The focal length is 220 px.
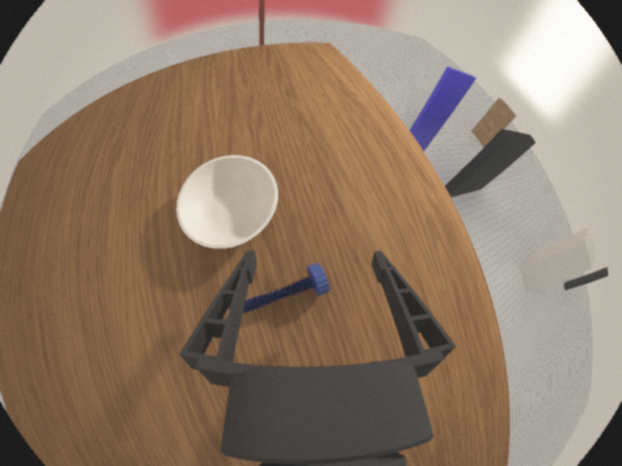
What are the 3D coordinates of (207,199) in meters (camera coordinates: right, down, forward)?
(-0.112, -0.036, 0.217)

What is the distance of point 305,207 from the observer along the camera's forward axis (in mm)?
233

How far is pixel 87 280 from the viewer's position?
0.168m

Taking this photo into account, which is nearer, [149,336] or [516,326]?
[149,336]

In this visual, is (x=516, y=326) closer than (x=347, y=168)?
No

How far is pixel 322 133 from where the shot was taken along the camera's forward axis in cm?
27.7

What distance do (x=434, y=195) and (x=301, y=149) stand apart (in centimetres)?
18.8

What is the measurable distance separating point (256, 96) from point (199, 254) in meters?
0.259

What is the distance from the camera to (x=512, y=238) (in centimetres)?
142.0

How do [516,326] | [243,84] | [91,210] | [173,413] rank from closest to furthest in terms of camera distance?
[173,413]
[91,210]
[243,84]
[516,326]

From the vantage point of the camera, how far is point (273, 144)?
261mm

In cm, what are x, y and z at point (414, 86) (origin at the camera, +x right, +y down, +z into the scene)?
(125.6, -177.5, 204.8)

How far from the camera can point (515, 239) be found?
4.670 ft

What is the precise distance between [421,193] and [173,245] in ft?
0.995

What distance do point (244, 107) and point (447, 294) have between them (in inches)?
14.78

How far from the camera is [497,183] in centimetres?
163.6

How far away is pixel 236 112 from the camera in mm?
279

